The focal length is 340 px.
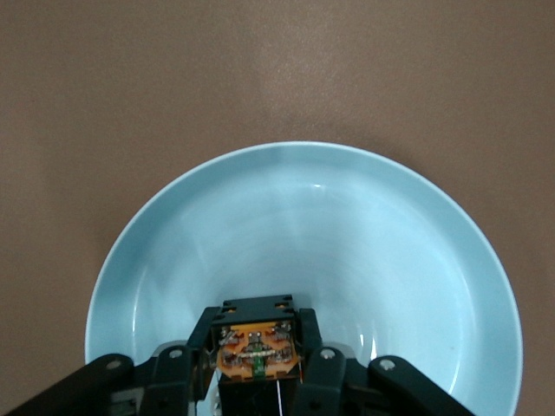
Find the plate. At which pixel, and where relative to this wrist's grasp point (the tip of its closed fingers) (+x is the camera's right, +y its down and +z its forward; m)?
(303,217), offset (0.021, -0.059, -0.010)

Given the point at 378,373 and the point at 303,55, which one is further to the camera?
the point at 303,55

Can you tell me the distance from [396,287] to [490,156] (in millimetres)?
74

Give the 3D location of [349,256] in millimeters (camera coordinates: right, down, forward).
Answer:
(32, 21, 155)

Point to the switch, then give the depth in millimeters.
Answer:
(259,351), 131 millimeters

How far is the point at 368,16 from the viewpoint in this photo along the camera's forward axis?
0.150m

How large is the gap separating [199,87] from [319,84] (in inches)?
2.16

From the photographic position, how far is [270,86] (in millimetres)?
153

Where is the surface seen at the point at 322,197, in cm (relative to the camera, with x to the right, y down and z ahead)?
(1.9, -0.7, 15.2)

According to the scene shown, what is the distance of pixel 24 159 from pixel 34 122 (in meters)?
0.018

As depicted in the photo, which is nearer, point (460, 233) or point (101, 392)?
point (101, 392)

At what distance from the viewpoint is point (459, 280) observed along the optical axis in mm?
150

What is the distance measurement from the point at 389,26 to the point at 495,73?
0.052 m

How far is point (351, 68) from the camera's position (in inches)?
5.98

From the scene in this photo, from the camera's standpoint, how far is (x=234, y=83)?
154 mm

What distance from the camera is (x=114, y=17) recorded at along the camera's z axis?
0.153 metres

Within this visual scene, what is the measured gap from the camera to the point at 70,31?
0.504ft

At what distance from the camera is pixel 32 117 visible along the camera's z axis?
0.157m
